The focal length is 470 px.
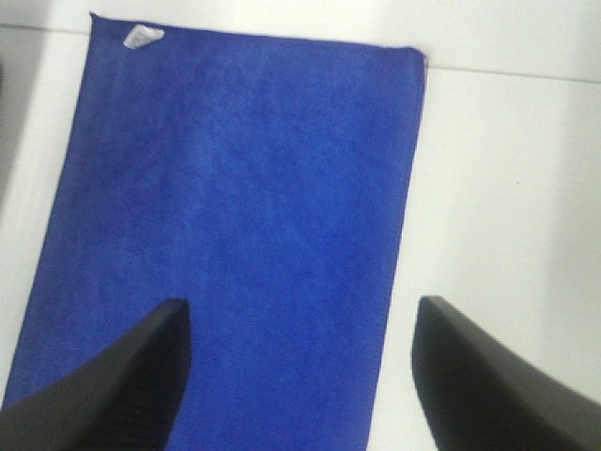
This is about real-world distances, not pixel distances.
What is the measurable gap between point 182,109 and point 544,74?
304 mm

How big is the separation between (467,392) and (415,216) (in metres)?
0.294

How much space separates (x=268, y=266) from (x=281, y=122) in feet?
0.406

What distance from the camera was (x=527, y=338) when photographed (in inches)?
13.12

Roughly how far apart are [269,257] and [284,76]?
158 mm

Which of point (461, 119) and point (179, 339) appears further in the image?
point (461, 119)

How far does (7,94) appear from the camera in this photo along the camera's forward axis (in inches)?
19.25

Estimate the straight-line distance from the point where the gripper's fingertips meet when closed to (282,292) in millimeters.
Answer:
267

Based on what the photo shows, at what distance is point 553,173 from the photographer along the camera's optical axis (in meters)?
0.355

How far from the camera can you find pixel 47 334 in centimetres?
43.2

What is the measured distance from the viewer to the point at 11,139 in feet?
1.569

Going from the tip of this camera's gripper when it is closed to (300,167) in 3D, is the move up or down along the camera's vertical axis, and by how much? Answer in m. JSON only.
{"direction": "up", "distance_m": 0.066}

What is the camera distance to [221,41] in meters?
0.437

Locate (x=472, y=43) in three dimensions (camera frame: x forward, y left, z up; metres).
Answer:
(0.392, -0.142, 0.137)

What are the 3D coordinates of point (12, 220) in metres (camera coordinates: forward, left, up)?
(0.459, 0.278, -0.011)

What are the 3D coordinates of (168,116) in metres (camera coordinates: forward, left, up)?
(0.430, 0.120, 0.085)

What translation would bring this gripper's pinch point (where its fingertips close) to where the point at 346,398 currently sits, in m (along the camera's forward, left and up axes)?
(0.232, -0.034, -0.110)

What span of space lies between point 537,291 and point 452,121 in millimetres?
145

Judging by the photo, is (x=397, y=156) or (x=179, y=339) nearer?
(x=179, y=339)

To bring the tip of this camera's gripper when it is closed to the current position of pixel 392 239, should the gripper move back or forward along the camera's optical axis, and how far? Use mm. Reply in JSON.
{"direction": "forward", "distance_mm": 250}

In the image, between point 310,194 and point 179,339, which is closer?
point 179,339

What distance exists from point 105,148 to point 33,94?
0.117 metres

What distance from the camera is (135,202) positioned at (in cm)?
42.9

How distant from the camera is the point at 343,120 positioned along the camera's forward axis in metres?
0.392

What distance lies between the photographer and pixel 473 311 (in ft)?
1.136
